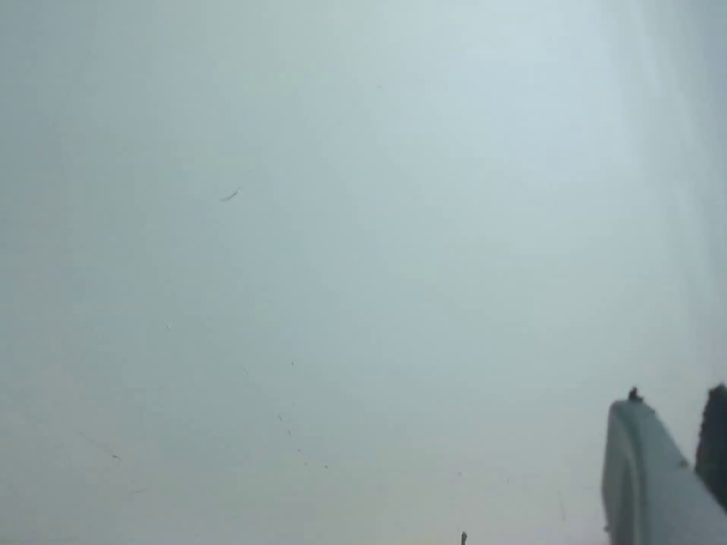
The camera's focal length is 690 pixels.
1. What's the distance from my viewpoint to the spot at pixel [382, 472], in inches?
28.9 in.
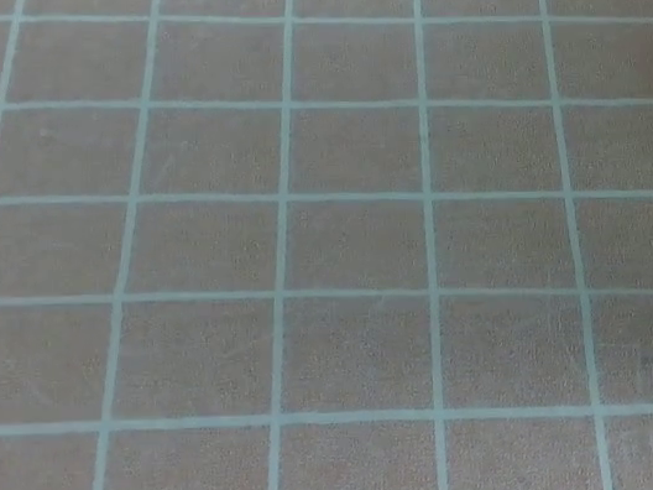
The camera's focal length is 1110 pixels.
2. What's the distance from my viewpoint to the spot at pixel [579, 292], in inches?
13.8 in.
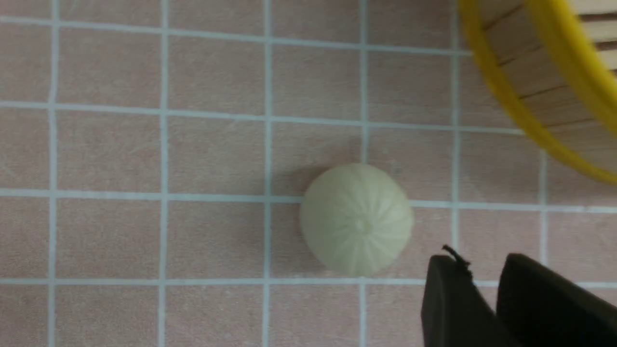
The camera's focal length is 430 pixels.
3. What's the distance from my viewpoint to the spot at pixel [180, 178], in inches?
8.1 in.
